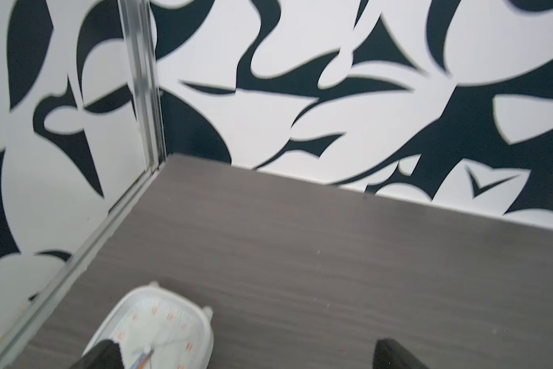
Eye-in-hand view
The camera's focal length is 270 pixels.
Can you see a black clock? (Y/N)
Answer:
N.
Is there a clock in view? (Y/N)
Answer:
Y.
